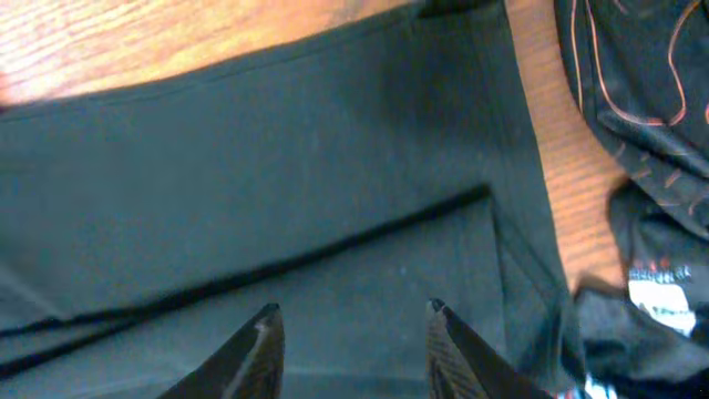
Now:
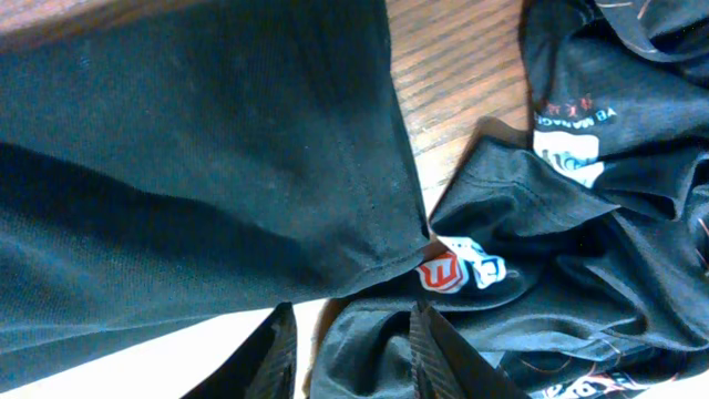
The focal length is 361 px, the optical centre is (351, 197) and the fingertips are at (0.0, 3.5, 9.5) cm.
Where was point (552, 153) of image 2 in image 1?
[649, 306]
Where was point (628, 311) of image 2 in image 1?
out of view
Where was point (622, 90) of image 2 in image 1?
[692, 257]
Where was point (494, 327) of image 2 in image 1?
out of view
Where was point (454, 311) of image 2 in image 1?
out of view
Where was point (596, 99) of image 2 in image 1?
[672, 259]
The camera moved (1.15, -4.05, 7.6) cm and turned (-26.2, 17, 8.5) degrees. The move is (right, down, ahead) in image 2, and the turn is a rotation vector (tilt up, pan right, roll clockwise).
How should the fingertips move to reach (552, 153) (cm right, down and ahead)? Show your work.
Match in image 1: (649, 306)
Lens distortion: small
Without the rotation = (649, 306) rotated by (26.2, -17, -8.5) degrees = (499, 102)
Disparity in x = 499 - 552 = -53 px
Pixels from centre = 499 - 351 = 148 px
Depth = (focal length * move right - pixels from centre * move ahead) / disparity = (361 * 1.15 - 148 * 7.6) / (-53) = (415.15 - 1124.8) / (-53) = -709.65 / (-53) = 13.4 cm
Right of the camera = (x - centre x) * depth / focal length = (552 - 351) * 13.4 / 361 = 7.5 cm
Down from the camera = (y - centre y) * depth / focal length = (153 - 197) * 13.4 / 361 = -1.6 cm
From the fingertips = (right, down, depth) - fingertips = (7.5, -1.6, 13.4) - (0.0, 3.5, 9.5) = (7.5, -5.1, 3.9) cm
If I closed now, would that point be between the fingertips? no
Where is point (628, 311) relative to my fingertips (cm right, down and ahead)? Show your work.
Match in image 1: out of view, so can't triangulate
Depth by eye: about 14.8 cm
Right of the camera = (x - centre x) * depth / focal length = (628 - 351) * 14.8 / 361 = 11.4 cm
Down from the camera = (y - centre y) * depth / focal length = (311 - 197) * 14.8 / 361 = 4.7 cm
From the fingertips = (right, down, depth) - fingertips = (11.4, 4.7, 14.8) - (0.0, 3.5, 9.5) = (11.4, 1.2, 5.3) cm
If I closed now, would that point be between the fingertips? no
